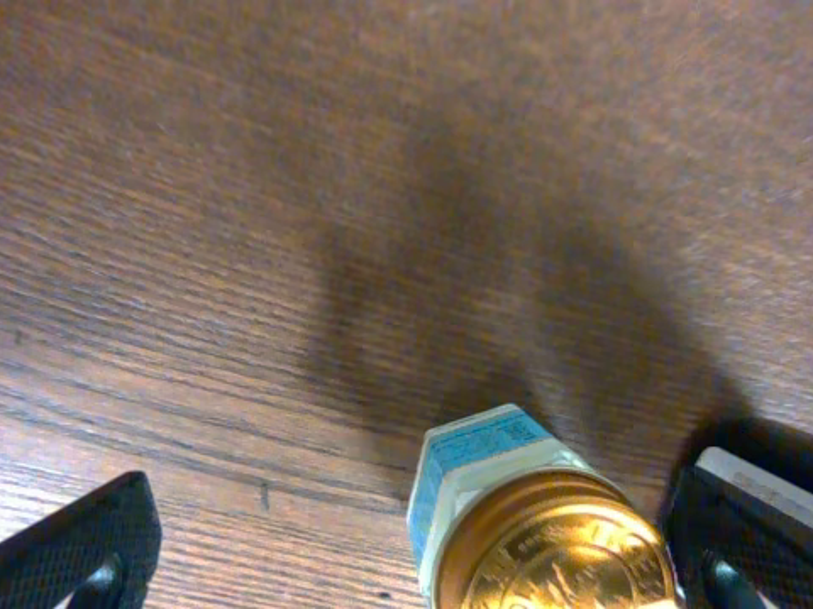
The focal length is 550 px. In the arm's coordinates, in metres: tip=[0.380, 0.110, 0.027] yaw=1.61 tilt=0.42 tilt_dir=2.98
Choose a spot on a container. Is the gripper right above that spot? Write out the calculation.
Container: at (530, 538)
Going straight down, the gripper lands at: (399, 436)
Error right in the image ≈ 0.018 m
Error up in the image ≈ -0.001 m
Image right, in the arm's axes = (cos(yaw), sin(yaw)) = (cos(1.61), sin(1.61)) = (-0.039, 0.999)
Image up, in the arm's axes = (-sin(yaw), cos(yaw)) = (-0.999, -0.039)
Move = error right × image right + error up × image up = 0.018 × (-0.039, 0.999) + (-0.001) × (-0.999, -0.039) = (0.000, 0.018) m
New position = tip + move = (0.380, 0.110) + (0.000, 0.018) = (0.380, 0.128) m
Length of the move = √(0.000² + 0.018²) = 0.018 m
Lined up (within 0.02 m)? 0.018 < 0.02, so yes
